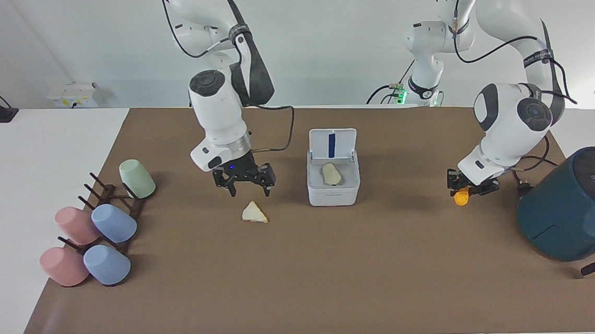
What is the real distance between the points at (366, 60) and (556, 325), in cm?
148.4
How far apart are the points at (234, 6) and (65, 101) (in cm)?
173.8
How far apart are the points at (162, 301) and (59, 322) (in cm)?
23.4
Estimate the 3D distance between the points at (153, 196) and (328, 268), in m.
0.585
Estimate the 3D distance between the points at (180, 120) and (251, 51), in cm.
61.3
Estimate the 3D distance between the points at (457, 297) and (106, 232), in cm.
94.1
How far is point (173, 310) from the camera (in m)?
0.807
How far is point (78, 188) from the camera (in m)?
1.006
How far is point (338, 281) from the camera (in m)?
0.859
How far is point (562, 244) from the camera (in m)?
0.849
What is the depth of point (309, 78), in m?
1.918
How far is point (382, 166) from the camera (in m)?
1.085
